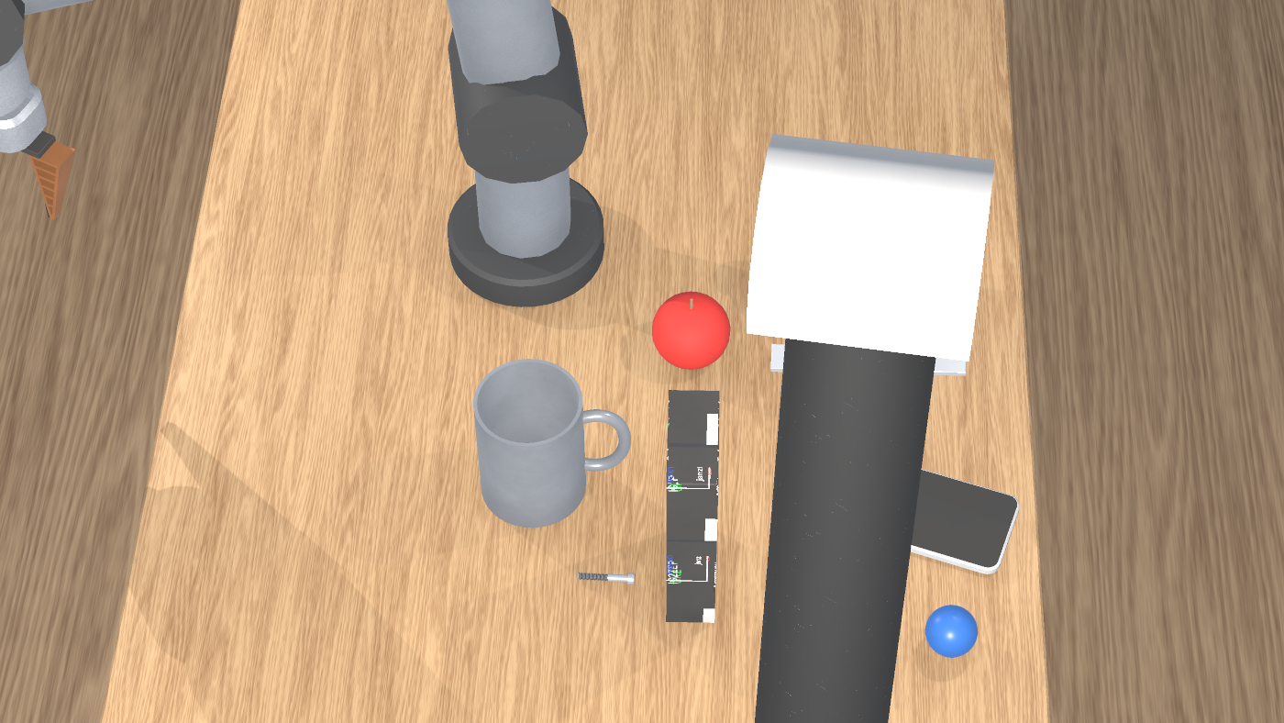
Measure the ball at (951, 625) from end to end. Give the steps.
Physical size ≈ 3.9 cm
Edge pixels: (951, 605), (951, 657)
Apparent size = 657 - 605 = 52 px
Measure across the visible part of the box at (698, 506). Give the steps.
Physical size ≈ 3.7 cm
Edge pixels: (666, 505), (717, 507)
Apparent size = √((717 - 666)² + (507 - 505)²) = 51 px
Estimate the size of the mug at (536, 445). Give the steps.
Physical size ≈ 12.1 cm
Edge pixels: (477, 389), (584, 491)
Apparent size = √((584 - 477)² + (491 - 389)²) = 148 px
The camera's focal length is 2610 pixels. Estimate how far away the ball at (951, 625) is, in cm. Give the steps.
Distance from the camera = focal length · physical size / apparent size = 2610 · 3.9 / 52 = 195.8 cm
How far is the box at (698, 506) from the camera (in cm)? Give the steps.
Distance from the camera = focal length · physical size / apparent size = 2610 · 3.7 / 51 = 189.4 cm
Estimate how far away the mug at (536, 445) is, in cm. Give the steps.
Distance from the camera = focal length · physical size / apparent size = 2610 · 12.1 / 148 = 213.4 cm
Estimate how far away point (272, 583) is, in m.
2.030
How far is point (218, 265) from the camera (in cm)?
223.0
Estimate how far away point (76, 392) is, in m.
2.944
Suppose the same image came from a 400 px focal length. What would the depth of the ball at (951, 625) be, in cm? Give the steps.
Distance from the camera = focal length · physical size / apparent size = 400 · 3.9 / 52 = 30.0 cm
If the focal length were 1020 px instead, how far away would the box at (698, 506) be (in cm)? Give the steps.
Distance from the camera = focal length · physical size / apparent size = 1020 · 3.7 / 51 = 74.0 cm
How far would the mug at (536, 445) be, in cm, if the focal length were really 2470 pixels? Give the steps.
Distance from the camera = focal length · physical size / apparent size = 2470 · 12.1 / 148 = 201.9 cm
